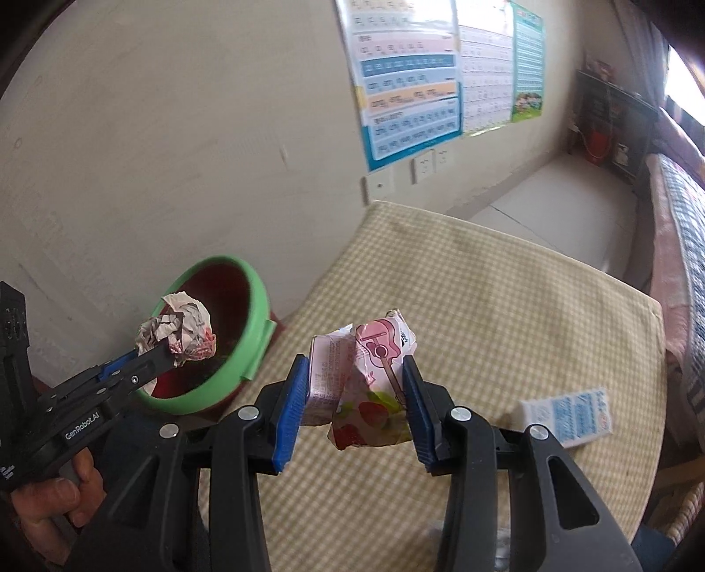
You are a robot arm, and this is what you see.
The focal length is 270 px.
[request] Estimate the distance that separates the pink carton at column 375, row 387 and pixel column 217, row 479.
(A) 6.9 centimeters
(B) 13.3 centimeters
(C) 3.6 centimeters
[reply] A
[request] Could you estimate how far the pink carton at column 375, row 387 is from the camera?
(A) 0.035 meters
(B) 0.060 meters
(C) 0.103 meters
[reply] C
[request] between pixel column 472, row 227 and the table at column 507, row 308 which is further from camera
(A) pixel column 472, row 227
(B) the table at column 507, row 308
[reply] A
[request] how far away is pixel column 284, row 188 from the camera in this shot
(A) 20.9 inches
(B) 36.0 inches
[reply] A
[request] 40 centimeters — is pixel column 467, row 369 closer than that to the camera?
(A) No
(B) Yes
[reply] B
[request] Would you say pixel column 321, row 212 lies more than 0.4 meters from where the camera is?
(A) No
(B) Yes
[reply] B
